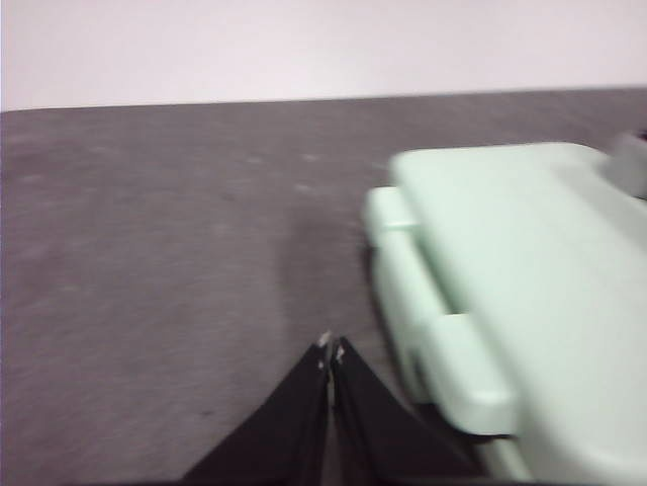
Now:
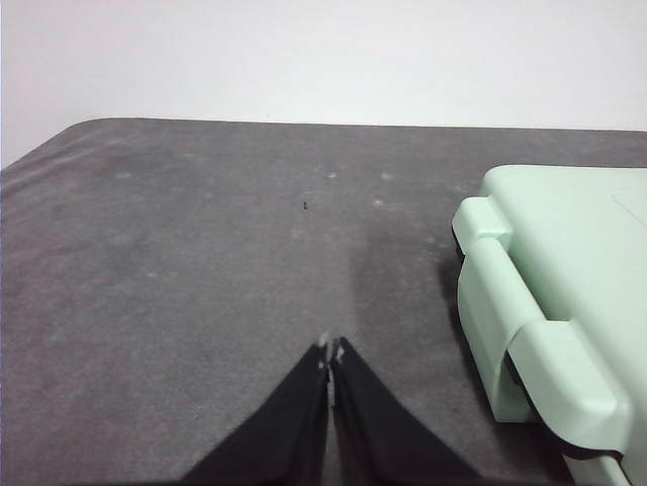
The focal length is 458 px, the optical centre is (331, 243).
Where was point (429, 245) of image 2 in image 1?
[353, 230]
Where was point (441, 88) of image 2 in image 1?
[358, 59]
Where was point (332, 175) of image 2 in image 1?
[253, 160]
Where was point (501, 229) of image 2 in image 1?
[409, 221]
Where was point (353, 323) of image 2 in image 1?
[281, 319]
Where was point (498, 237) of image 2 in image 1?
[407, 229]
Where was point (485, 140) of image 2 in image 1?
[404, 110]
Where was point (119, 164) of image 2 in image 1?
[23, 165]
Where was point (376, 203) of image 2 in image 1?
[300, 188]
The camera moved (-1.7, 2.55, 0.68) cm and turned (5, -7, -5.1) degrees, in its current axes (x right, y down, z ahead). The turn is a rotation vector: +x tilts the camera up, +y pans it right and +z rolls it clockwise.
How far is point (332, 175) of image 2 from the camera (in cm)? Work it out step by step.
Same point in image 1: (253, 160)
Lens distortion: small
With the camera's turn undone = (253, 160) rotated by (-5, 7, 5.1) degrees = (316, 198)
Disparity in y = 198 − 175 = 23 px
Pixels from centre = 198 − 243 = -45 px
Depth = (focal length × move down − pixels from centre × move ahead) ÷ disparity = (458 × 2.55 − (-45) × 0.68) ÷ 23 = (1167.9 − (-30.6)) ÷ 23 = 1198.5 ÷ 23 = 52.1 cm
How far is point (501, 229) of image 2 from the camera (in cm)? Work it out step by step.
Same point in image 1: (409, 221)
Lens distortion: small
With the camera's turn undone = (409, 221) rotated by (-5, 7, 5.1) degrees = (468, 271)
Disparity in y = 271 − 229 = 42 px
Pixels from centre = 271 − 243 = 28 px
Depth = (focal length × move down − pixels from centre × move ahead) ÷ disparity = (458 × 2.55 − 28 × 0.68) ÷ 42 = (1167.9 − 19.04) ÷ 42 = 1148.86 ÷ 42 = 27.4 cm
